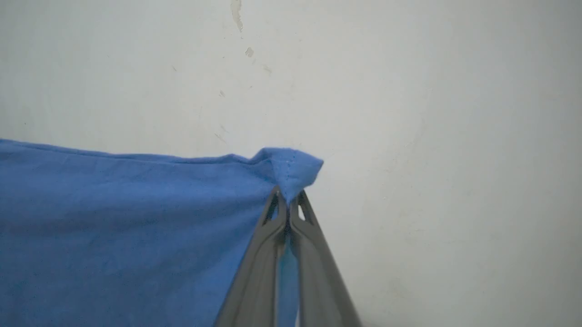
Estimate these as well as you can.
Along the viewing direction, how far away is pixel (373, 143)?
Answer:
Looks like 40.5 cm.
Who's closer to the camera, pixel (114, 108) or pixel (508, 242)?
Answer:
Closer: pixel (508, 242)
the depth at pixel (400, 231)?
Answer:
Pixel (400, 231) sits about 44.1 cm away.
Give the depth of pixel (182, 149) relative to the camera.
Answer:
The depth is 53.2 cm.
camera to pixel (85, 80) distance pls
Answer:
Approximately 55.3 cm.
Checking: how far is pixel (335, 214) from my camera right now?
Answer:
I'd estimate 46.8 cm.
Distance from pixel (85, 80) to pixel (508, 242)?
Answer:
~99.3 cm
